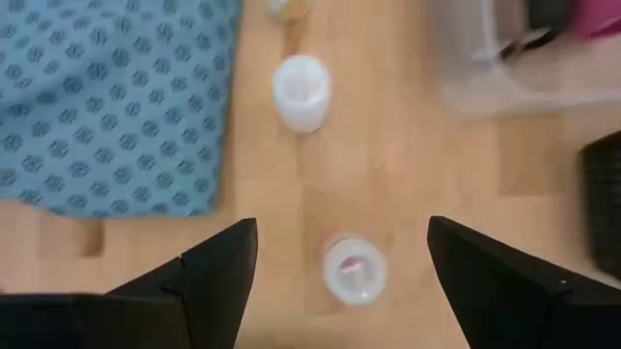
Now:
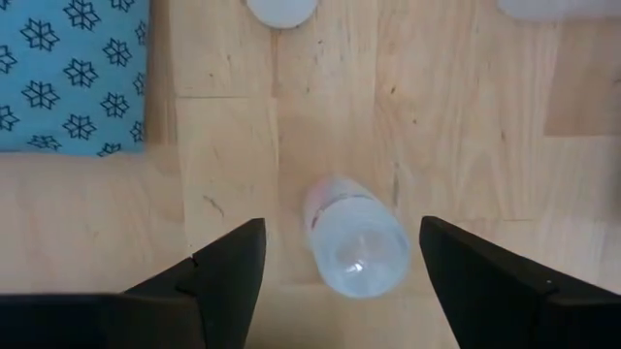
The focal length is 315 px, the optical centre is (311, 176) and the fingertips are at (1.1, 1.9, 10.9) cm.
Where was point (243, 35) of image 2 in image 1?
[278, 139]
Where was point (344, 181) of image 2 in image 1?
[351, 233]
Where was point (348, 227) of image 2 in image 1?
[349, 257]
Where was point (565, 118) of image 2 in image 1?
[513, 183]
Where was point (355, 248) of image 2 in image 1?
[353, 270]
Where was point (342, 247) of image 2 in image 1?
[343, 270]
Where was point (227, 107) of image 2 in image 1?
[268, 184]
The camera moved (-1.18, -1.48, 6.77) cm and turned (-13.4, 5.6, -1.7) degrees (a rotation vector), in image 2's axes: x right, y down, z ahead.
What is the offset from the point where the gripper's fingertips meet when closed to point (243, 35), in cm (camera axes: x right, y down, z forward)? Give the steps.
Same point in image 1: (278, 139)
Lens distortion: small
Without the rotation = (278, 139) rotated by (13.4, -5.6, 1.7) degrees = (246, 58)
Disparity in y = 58 - 35 = 23 px
Pixels from centre = 58 - 176 = -118 px
Depth = (focal length · move down - pixels from centre · move ahead) / disparity = (315 · (-1.48) - (-118) · 6.77) / 23 = (-466.2 - (-798.86)) / 23 = 332.66 / 23 = 14.5 cm
Right of the camera = (x - centre x) · depth / focal length = (243 - 311) · 14.5 / 315 = -3.1 cm
Down from the camera = (y - centre y) · depth / focal length = (35 - 176) · 14.5 / 315 = -6.5 cm
From the fingertips = (right, down, depth) - fingertips = (-3.1, -6.5, 14.5) - (1.1, 1.9, 10.9) = (-4.2, -8.4, 3.6) cm
Between the fingers? no
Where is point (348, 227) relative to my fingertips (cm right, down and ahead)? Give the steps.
Same point in image 1: (349, 257)
Lens distortion: small
Without the rotation = (349, 257) rotated by (13.4, -5.6, 1.7) degrees = (316, 182)
Disparity in y = 182 - 227 = -45 px
Pixels from centre = 182 - 176 = 6 px
Depth = (focal length · move down - pixels from centre · move ahead) / disparity = (315 · (-1.48) - 6 · 6.77) / (-45) = (-466.2 - 40.62) / (-45) = -506.82 / (-45) = 11.3 cm
Right of the camera = (x - centre x) · depth / focal length = (348 - 311) · 11.3 / 315 = 1.3 cm
Down from the camera = (y - centre y) · depth / focal length = (227 - 176) · 11.3 / 315 = 1.8 cm
From the fingertips = (right, down, depth) - fingertips = (1.3, 1.8, 11.3) - (1.1, 1.9, 10.9) = (0.2, -0.1, 0.4) cm
Between the fingers? yes
